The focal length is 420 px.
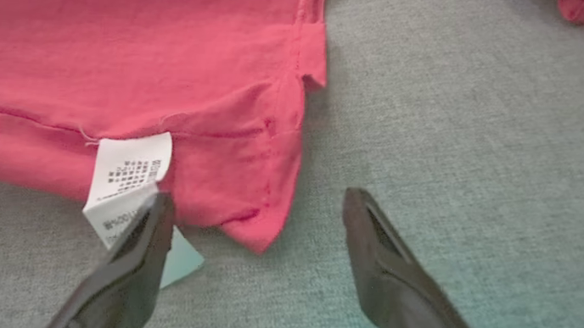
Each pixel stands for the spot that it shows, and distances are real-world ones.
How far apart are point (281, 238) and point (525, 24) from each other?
160mm

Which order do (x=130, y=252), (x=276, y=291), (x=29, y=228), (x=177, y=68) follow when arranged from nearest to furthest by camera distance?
(x=130, y=252) < (x=276, y=291) < (x=29, y=228) < (x=177, y=68)

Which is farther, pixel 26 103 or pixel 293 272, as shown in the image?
pixel 26 103

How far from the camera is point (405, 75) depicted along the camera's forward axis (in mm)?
187

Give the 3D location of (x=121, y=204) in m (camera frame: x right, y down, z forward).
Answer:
(-0.053, 0.013, 0.126)

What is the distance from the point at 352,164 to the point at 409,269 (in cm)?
7.6

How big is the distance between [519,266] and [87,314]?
0.388 feet

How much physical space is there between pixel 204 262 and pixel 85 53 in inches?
4.88

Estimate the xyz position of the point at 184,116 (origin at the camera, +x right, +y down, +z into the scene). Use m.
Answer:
(-0.041, -0.018, 0.157)

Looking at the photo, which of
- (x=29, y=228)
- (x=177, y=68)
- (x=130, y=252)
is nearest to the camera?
(x=130, y=252)

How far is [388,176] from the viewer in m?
0.151

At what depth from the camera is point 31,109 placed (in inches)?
6.28

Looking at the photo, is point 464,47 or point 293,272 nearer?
point 293,272

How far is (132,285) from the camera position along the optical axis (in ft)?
0.252

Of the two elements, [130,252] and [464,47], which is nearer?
[130,252]

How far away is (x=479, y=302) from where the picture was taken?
123mm

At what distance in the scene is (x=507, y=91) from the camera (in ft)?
0.572

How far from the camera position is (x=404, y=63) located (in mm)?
192

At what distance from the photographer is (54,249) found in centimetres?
14.3

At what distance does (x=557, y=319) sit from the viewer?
11.9 centimetres

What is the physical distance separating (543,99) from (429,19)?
72mm

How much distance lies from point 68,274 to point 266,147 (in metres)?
0.083

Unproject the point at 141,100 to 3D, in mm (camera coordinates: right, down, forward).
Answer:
(-65, -28, 176)
